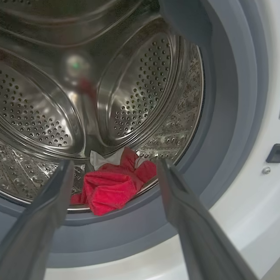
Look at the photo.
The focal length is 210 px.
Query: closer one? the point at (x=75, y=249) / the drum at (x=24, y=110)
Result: I'd say the point at (x=75, y=249).
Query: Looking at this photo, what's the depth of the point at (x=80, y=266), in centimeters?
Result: Depth: 24.8 centimeters.
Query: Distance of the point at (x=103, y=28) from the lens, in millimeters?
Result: 449 millimeters.
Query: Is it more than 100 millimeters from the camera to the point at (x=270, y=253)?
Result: Yes.
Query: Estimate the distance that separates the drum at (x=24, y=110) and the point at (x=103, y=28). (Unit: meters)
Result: About 0.270 meters.
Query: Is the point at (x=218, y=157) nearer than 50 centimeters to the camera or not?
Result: Yes.
